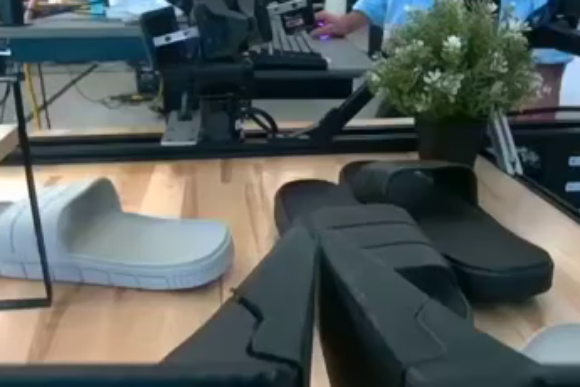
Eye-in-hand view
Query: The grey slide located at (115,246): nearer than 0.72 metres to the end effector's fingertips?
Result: Yes.
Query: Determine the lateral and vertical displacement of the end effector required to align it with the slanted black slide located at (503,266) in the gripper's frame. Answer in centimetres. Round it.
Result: Right by 18 centimetres; down by 17 centimetres.
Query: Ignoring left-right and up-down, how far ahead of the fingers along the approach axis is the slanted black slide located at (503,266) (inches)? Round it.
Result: 11 inches.
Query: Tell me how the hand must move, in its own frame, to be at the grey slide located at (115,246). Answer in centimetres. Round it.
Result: Left by 14 centimetres; down by 17 centimetres; forward by 31 centimetres.
